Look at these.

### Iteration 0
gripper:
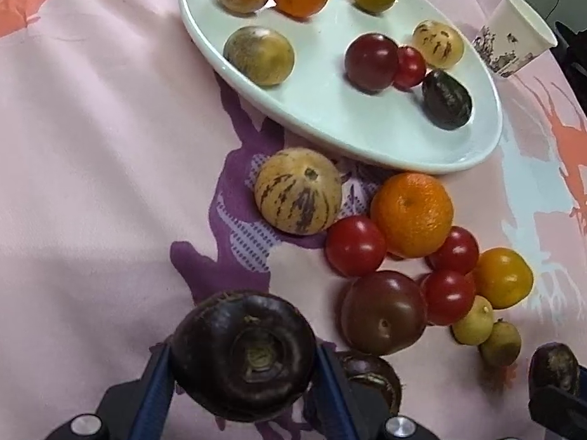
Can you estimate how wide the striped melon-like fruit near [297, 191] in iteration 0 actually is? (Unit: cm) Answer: I'd put it at 4.1 cm.

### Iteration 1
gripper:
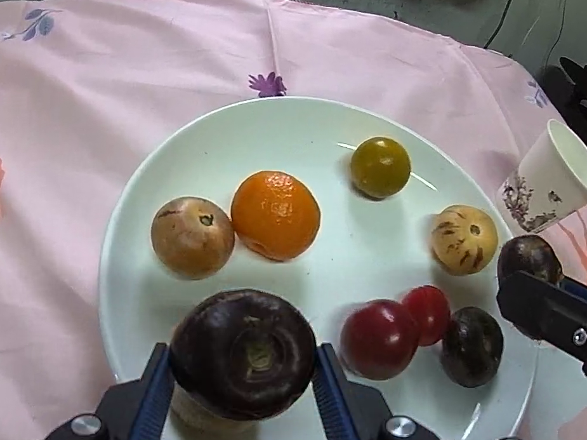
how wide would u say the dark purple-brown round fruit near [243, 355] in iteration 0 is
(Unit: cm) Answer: That'd be about 4.1 cm.
